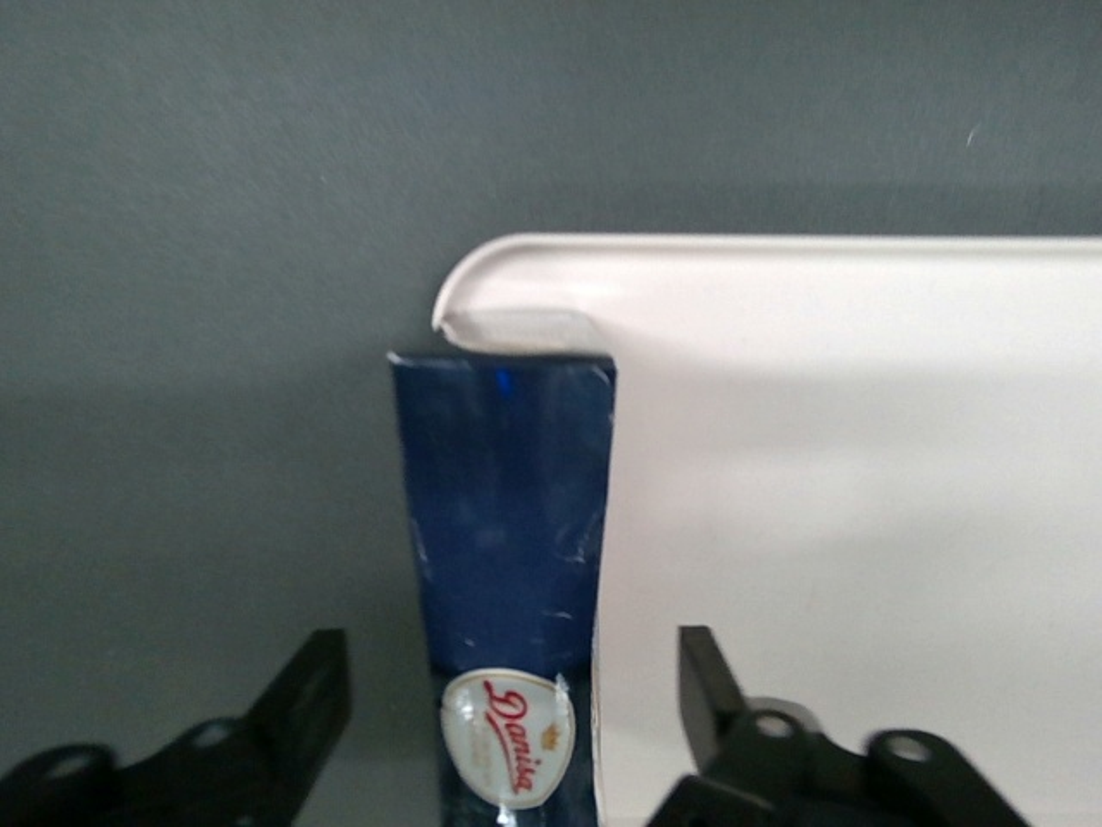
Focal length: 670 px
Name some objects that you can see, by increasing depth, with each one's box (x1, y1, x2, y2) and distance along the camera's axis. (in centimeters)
1. blue Danisa box: [391, 355, 615, 827], 12.7 cm
2. white plastic tray: [434, 236, 1102, 827], 26.1 cm

